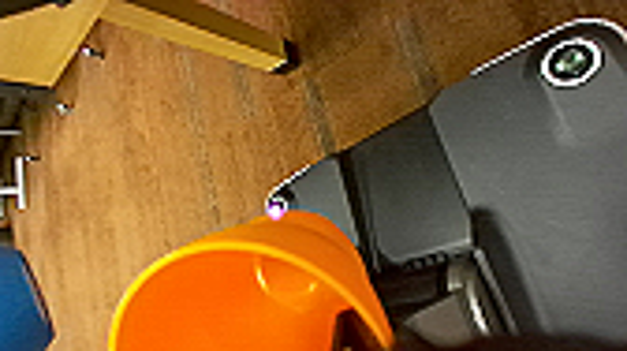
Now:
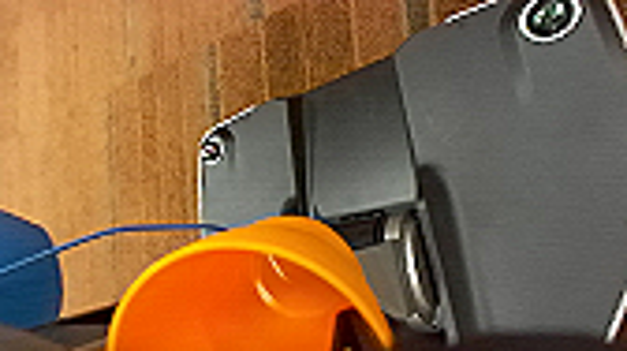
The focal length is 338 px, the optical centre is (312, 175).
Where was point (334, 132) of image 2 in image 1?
[384, 182]
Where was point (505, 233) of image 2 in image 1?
[566, 270]
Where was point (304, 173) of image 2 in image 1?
[363, 223]
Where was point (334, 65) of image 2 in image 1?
[372, 107]
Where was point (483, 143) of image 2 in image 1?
[529, 185]
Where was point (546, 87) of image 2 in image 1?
[582, 127]
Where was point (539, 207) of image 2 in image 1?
[596, 242]
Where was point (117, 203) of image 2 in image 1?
hidden
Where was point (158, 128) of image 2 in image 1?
[222, 184]
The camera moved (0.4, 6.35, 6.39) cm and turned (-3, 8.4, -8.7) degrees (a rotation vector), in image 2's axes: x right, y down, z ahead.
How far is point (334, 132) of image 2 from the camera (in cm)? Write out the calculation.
Same point in image 1: (384, 182)
Lens distortion: small
Corrected for the turn = (384, 182) rotated by (3, -8.4, 8.7) degrees = (333, 171)
Shift in y = 171 - 132 = 39 px
Pixels from centre = 171 - 175 = -4 px
Depth = (focal length · move down - pixels from centre · move ahead) / shift = (338 · 6.35 - (-4) · 6.39) / 39 = (2146.3 - (-25.56)) / 39 = 2171.86 / 39 = 55.7 cm
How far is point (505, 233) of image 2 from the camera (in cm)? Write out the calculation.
Same point in image 1: (566, 270)
Lens distortion: small
Corrected for the turn = (566, 270) rotated by (3, -8.4, 8.7) degrees = (479, 274)
Shift in y = 274 - 233 = 41 px
Pixels from centre = 274 - 175 = 99 px
Depth = (focal length · move down - pixels from centre · move ahead) / shift = (338 · 6.35 - 99 · 6.39) / 41 = (2146.3 - 632.61) / 41 = 1513.69 / 41 = 36.9 cm
